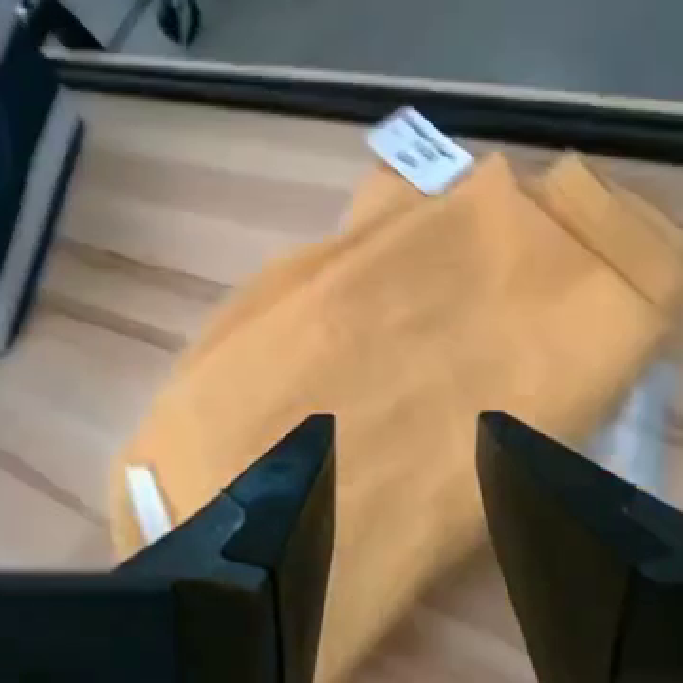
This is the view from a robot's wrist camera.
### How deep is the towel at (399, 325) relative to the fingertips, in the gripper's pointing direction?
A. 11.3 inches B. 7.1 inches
B

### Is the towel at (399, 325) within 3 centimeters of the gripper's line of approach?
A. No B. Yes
A

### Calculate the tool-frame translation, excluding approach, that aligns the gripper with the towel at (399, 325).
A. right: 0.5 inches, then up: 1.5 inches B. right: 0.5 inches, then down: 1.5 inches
B

